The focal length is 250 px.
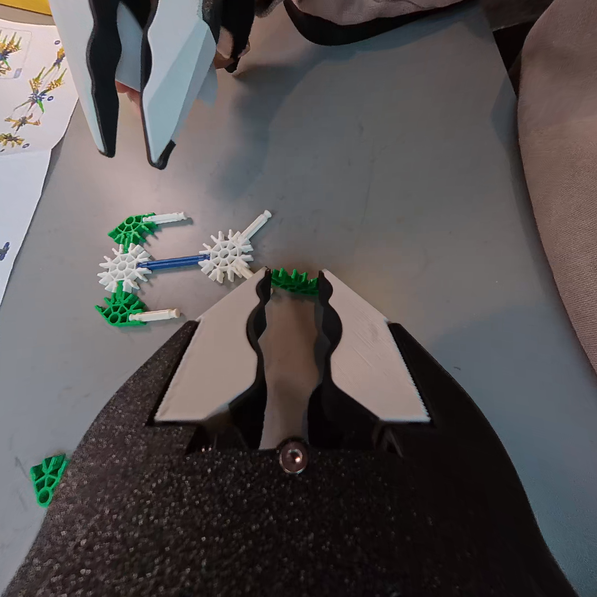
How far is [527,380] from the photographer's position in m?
0.133

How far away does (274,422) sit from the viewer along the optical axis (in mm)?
143

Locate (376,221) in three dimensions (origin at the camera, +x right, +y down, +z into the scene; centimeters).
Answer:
(5.3, -5.3, 17.2)

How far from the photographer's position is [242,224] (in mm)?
184

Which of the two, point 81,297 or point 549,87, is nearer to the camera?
point 549,87

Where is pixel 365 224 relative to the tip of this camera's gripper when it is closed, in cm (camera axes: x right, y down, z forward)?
(4.6, -3.6, 1.9)

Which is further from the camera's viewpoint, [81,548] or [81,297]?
[81,297]

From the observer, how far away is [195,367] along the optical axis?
0.077 m

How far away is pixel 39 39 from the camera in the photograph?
283 mm

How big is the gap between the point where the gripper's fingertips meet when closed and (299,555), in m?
0.126

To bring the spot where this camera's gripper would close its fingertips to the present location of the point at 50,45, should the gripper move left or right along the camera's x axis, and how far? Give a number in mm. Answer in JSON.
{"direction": "left", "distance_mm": 277}

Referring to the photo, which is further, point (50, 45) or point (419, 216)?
point (50, 45)

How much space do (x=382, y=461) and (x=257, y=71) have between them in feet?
0.999

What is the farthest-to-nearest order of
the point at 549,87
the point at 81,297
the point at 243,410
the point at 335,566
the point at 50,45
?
the point at 50,45 > the point at 81,297 > the point at 549,87 > the point at 243,410 > the point at 335,566

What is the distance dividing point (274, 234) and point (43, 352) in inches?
7.06

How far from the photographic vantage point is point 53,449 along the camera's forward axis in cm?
15.3

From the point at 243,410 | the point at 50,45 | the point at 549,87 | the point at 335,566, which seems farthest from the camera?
the point at 50,45

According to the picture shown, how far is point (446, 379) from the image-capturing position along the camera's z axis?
74mm

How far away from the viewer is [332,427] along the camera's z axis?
0.138 metres

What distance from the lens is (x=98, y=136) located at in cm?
12.6

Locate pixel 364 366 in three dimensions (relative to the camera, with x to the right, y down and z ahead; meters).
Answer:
(0.020, 0.021, 0.078)

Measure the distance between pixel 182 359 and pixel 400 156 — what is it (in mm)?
196

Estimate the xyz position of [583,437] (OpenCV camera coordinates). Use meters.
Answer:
(0.140, 0.068, 0.123)

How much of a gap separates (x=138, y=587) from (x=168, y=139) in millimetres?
157

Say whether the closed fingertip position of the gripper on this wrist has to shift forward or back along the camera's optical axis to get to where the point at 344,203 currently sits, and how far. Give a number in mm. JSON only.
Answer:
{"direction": "forward", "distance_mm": 26}

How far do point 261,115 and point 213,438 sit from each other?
243 millimetres

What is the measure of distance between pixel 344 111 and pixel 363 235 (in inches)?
4.51
